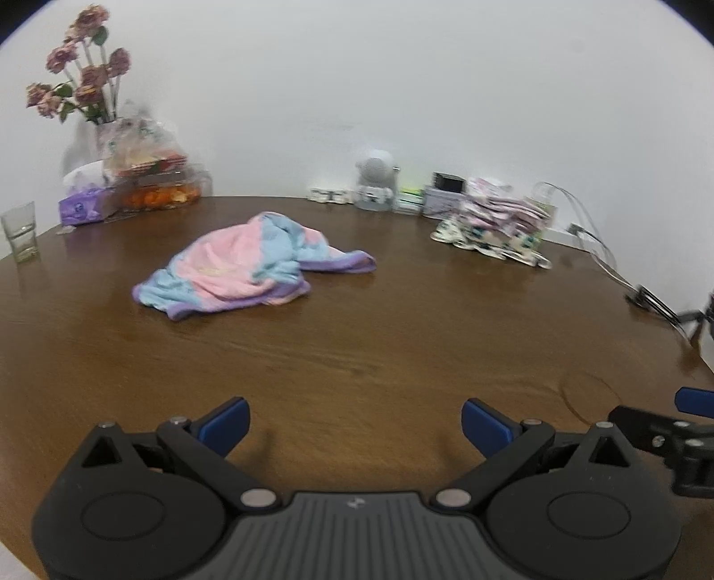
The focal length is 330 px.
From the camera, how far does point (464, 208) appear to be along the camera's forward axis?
50.9 cm

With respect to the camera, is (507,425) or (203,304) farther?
(203,304)

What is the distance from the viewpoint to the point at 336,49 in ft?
1.808

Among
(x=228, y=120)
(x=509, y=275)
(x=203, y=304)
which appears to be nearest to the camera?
(x=203, y=304)

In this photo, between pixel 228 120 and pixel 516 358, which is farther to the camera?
pixel 228 120

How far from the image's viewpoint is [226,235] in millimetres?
414

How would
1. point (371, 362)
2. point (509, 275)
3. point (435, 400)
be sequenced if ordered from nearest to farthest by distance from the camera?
point (435, 400) → point (371, 362) → point (509, 275)

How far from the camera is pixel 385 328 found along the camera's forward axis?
0.314 meters

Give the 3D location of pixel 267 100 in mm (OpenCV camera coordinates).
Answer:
(-209, -512, 625)

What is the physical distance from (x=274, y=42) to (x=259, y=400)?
0.774m

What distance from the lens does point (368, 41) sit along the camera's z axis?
0.535 m

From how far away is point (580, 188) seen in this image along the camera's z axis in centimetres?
64.1

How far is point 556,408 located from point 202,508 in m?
0.271

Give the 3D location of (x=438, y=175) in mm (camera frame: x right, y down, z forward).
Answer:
(177, -322, 667)

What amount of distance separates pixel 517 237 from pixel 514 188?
26.7 centimetres

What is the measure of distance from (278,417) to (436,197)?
592 millimetres

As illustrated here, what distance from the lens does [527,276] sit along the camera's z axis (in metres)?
0.465

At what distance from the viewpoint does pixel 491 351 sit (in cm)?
29.6

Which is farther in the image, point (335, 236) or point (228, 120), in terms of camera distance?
point (228, 120)

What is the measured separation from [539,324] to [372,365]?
21.6 centimetres

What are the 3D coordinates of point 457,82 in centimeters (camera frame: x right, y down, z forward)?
(21.7, -52.4, 56.6)

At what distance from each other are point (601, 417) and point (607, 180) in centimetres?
72.4

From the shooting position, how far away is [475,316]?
0.349 m
